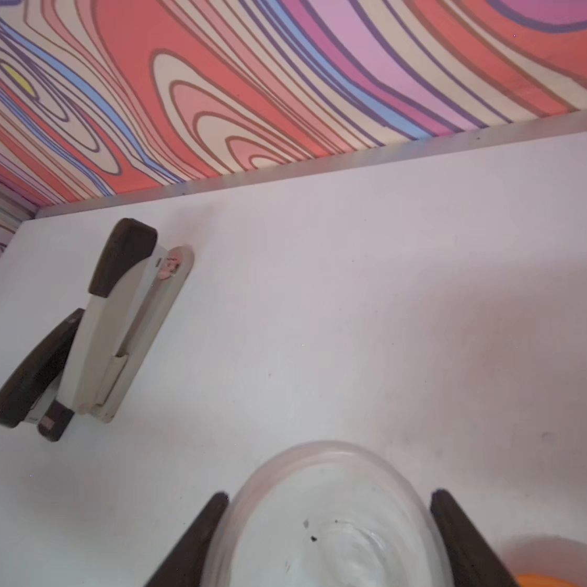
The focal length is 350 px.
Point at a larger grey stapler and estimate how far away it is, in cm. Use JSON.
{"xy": [75, 375], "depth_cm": 26.9}
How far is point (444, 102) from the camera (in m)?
0.274
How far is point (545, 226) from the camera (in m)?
0.206
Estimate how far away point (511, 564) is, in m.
0.150
